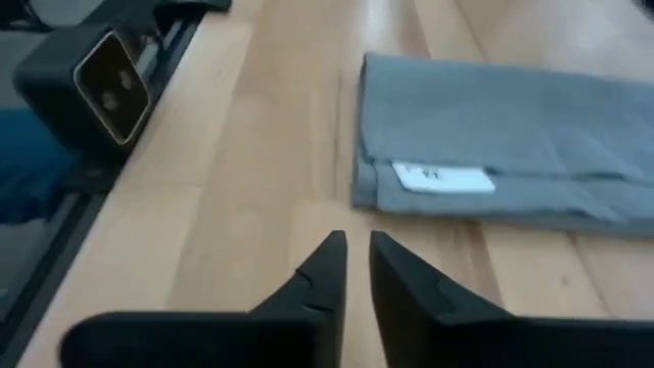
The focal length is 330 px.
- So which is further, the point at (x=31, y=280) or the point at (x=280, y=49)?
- The point at (x=280, y=49)
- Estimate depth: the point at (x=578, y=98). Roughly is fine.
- Approximately 9 in
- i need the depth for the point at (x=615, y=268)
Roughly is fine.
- Approximately 6 in
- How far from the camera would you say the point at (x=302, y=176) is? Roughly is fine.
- Approximately 7 in
